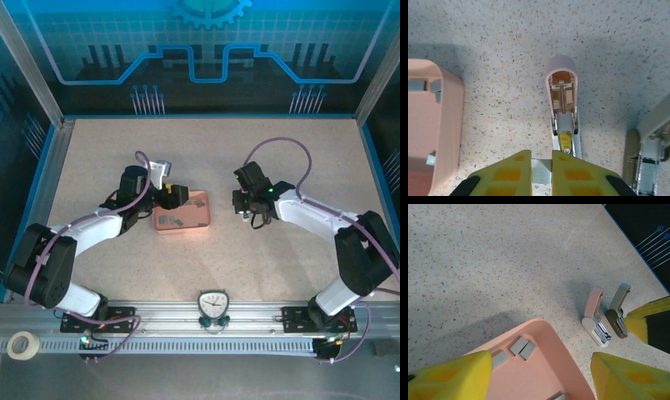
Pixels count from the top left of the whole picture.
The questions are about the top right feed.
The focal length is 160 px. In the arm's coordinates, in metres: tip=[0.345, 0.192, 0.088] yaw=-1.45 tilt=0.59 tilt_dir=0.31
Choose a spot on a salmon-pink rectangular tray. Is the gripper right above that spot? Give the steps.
Salmon-pink rectangular tray: at (447, 102)
Where the gripper would land: (542, 159)
Offset right in the image ≈ -0.093 m
Offset up in the image ≈ 0.040 m
Image right, in the arm's axes = (cos(yaw), sin(yaw)) = (cos(-1.45), sin(-1.45)) = (0.121, -0.993)
Image up, in the arm's axes = (-sin(yaw), cos(yaw)) = (0.993, 0.121)
Move = offset right * image right + offset up * image up = -0.093 * (0.121, -0.993) + 0.040 * (0.993, 0.121) = (0.028, 0.097) m
Target = tip + move = (0.345, 0.192) + (0.028, 0.097) = (0.373, 0.289) m
Length of the move = sqrt(0.028^2 + 0.097^2) = 0.101 m
Lined up (within 0.02 m)? 0.101 >= 0.02, so no
